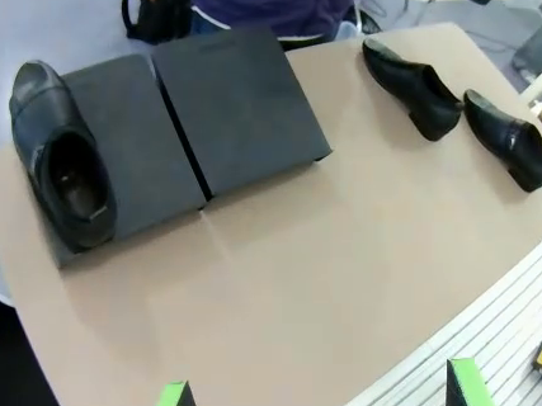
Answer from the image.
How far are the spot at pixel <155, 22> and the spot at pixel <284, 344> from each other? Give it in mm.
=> 1798
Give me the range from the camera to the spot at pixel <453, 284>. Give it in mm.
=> 734
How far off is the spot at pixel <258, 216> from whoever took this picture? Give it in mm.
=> 703
